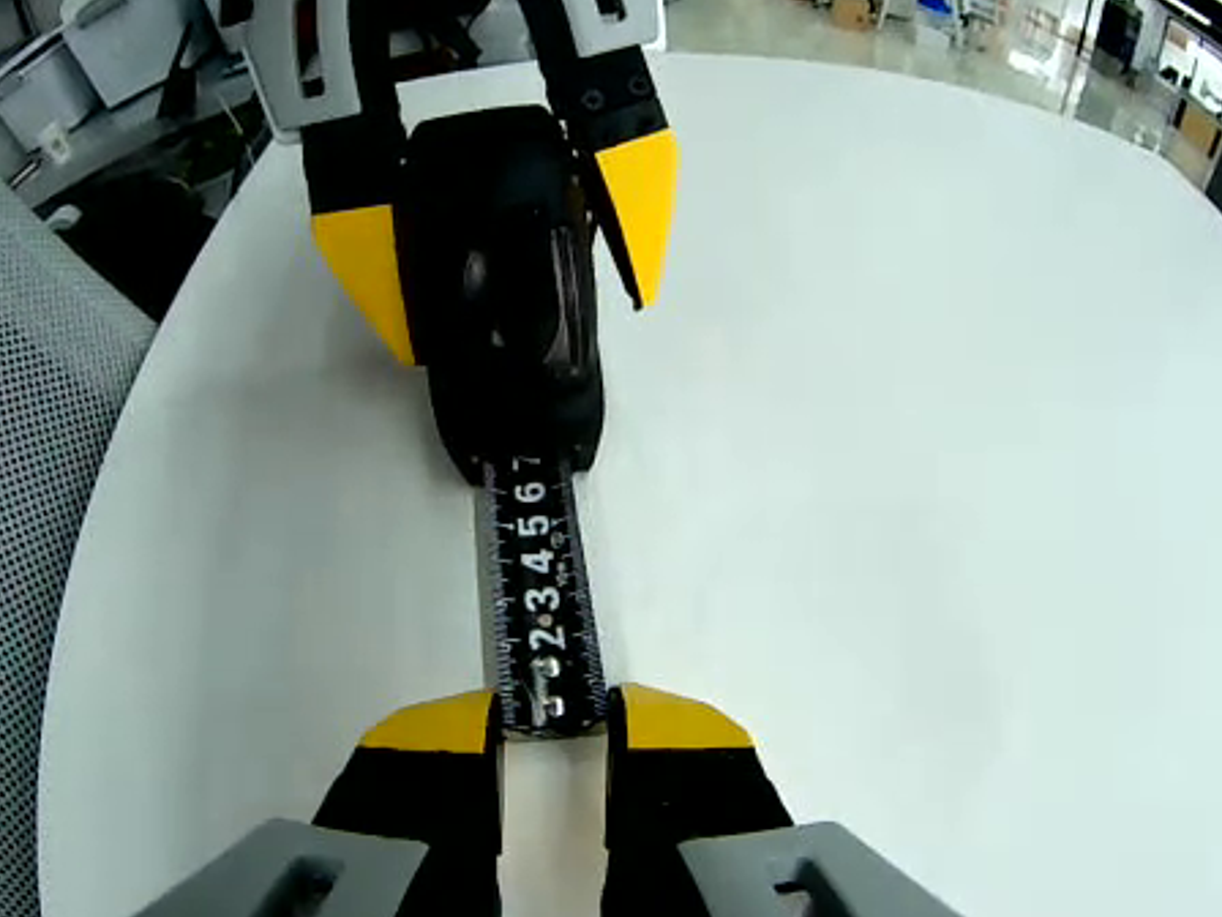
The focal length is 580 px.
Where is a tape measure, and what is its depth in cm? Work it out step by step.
Location: (541, 604)
Endpoints: (491, 605), (588, 589)
Span in pixels = √((588 - 491)² + (605 - 589)²) = 98 px
Physical span ≈ 2.3 cm
Depth = focal length × physical span / span in pixels = 580 × 2.3 / 98 = 13.6 cm
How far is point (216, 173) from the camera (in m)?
0.92
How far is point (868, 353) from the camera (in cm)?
18.1
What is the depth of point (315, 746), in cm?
11.6
